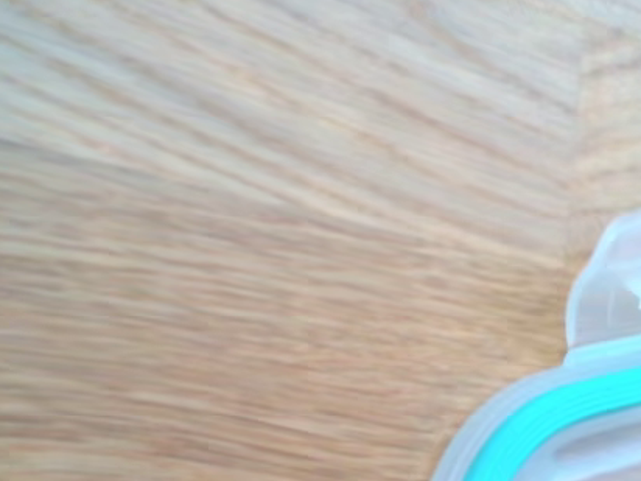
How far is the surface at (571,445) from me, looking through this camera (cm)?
16.8 centimeters
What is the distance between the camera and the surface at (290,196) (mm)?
150 millimeters
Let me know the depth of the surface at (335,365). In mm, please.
149 millimeters
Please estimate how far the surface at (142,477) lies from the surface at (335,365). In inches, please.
1.4 inches
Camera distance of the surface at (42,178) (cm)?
13.3 centimeters
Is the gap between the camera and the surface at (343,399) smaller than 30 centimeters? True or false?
true
